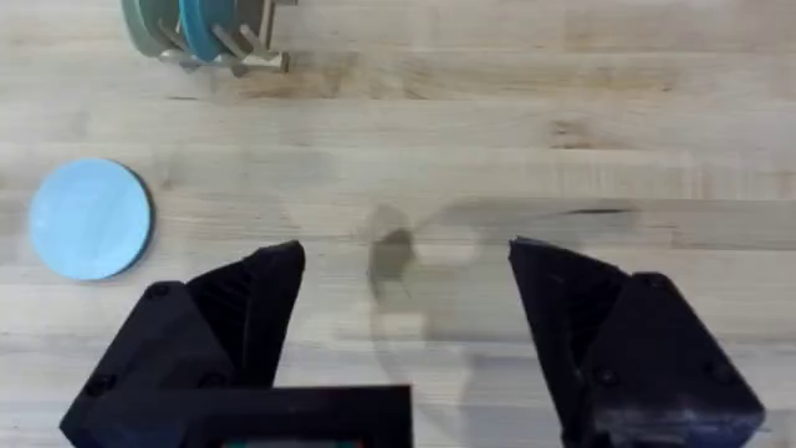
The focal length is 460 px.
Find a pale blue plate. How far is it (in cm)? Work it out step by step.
Pixel: (91, 218)
Edges: (29, 220), (154, 220)
Size in the image = 154 - 29 = 125 px
Actual size ≈ 12.3 cm
Distance from the camera = focal length · actual size / size in the image = 460 · 12.3 / 125 = 45.3 cm
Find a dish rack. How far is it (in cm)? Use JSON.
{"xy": [236, 45], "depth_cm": 40.0}
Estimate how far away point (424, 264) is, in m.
0.422
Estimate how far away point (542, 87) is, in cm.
42.5
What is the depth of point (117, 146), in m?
0.439
